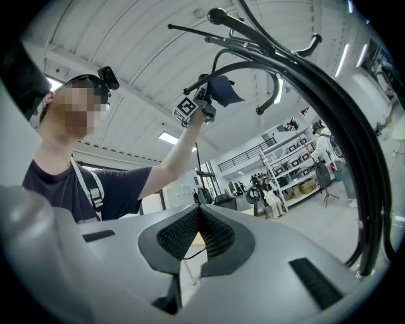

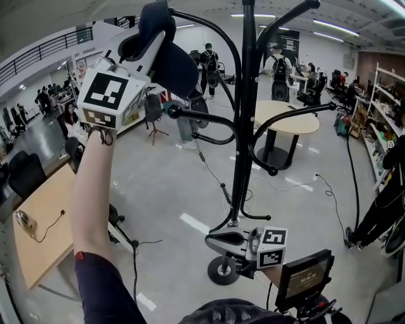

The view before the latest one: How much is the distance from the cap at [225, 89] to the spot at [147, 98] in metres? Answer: Close to 1.46 m.
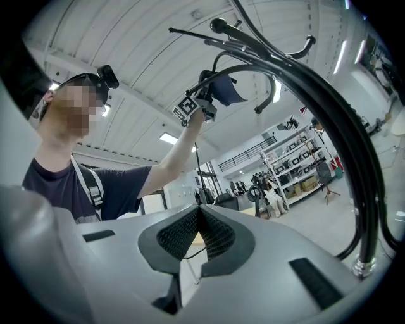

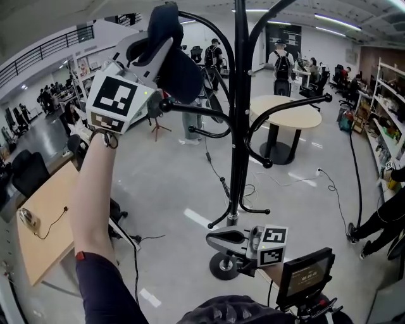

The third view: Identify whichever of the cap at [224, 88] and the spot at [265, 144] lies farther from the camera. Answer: The spot at [265, 144] is farther.
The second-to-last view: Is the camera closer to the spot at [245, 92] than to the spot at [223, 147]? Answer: yes
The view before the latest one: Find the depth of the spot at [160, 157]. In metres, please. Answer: Approximately 2.97 m.
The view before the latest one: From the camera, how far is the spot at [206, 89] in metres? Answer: About 0.33 m.
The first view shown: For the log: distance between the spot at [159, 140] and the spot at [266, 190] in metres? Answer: I'd say 3.27 m.
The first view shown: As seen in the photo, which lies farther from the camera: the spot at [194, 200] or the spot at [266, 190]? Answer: That would be the spot at [194, 200].
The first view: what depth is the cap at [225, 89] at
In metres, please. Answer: It's about 0.32 m away.
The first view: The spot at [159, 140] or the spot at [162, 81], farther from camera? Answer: The farther one is the spot at [159, 140].
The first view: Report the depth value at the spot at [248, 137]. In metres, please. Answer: 3.50 m.
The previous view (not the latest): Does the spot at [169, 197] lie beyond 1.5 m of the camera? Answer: yes
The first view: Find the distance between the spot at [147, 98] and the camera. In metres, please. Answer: 1.23 m.
